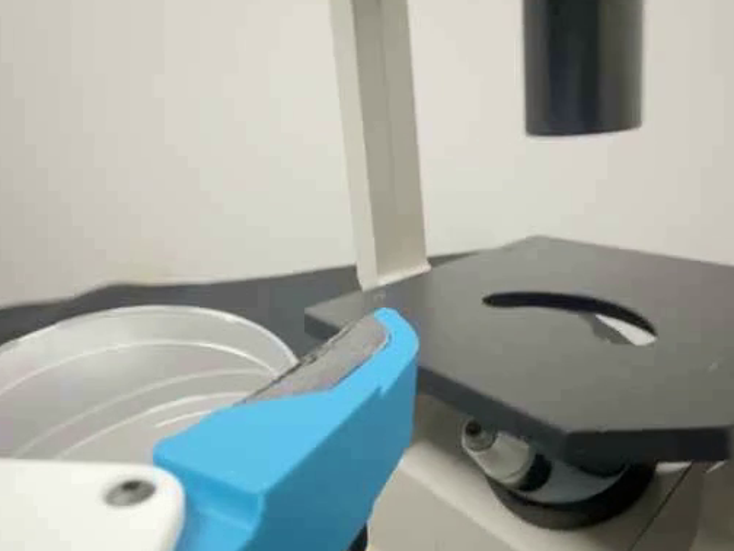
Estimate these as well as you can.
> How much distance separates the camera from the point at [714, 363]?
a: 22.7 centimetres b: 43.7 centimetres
a
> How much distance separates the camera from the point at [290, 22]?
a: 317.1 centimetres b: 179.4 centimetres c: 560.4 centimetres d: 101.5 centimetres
d
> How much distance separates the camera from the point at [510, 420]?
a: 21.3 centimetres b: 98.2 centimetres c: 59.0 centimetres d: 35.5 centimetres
a
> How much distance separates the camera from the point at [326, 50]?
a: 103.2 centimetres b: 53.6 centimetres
a
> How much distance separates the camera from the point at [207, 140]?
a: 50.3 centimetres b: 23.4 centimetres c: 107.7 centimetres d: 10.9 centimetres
c
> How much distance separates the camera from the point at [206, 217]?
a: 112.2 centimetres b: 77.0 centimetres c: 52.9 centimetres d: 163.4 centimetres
a
